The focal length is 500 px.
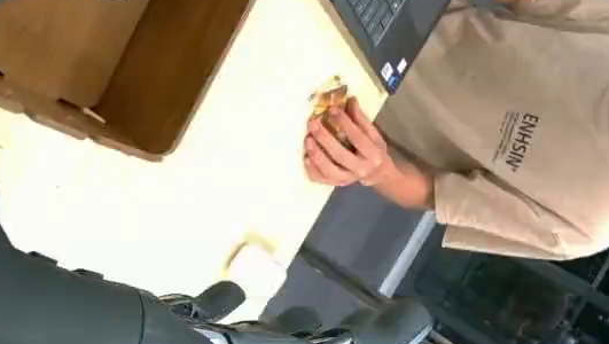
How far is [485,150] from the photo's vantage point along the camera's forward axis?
2.513 ft

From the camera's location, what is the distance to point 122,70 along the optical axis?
244 millimetres

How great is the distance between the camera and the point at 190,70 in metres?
0.22

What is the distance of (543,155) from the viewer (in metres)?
0.73

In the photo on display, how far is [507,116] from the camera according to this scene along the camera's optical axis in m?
0.76

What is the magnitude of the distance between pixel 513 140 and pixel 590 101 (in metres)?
0.12

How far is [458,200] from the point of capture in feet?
2.47

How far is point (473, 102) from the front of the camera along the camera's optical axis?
0.79 meters

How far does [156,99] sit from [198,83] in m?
0.03

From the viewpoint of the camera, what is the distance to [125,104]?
23.7 centimetres

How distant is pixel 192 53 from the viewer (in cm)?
22.3

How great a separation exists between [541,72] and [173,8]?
2.207 ft

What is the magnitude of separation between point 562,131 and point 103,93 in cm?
67.4

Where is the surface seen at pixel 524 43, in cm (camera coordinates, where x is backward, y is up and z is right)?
(-78.1, 20.0, 34.1)

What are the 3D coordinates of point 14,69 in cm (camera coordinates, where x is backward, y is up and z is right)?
(-22.0, 4.6, -13.0)

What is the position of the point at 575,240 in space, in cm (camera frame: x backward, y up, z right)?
(-71.0, -9.8, 38.7)
